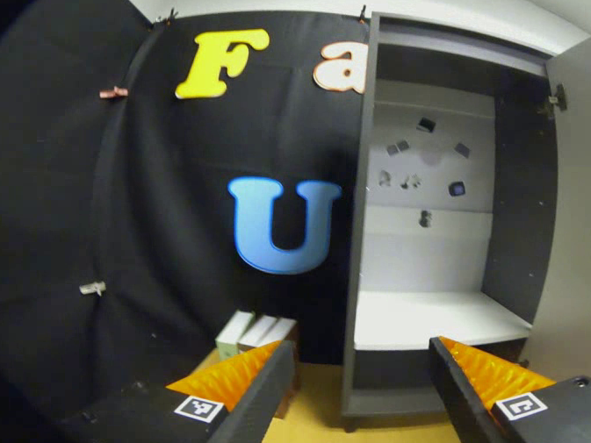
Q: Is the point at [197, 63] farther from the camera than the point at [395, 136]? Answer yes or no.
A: yes
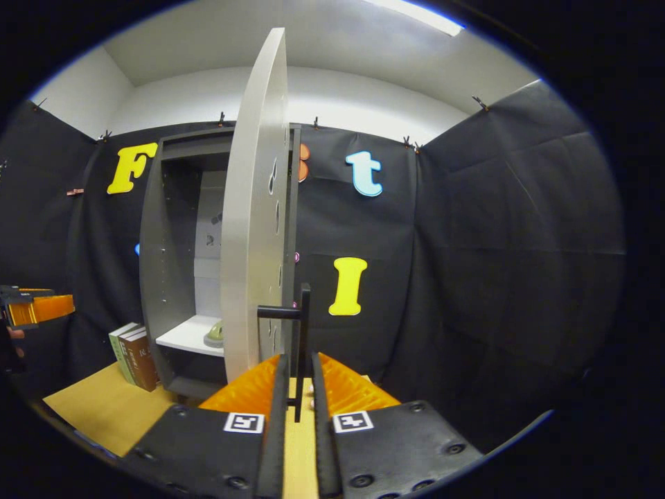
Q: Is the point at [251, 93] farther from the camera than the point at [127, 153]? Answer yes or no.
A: no
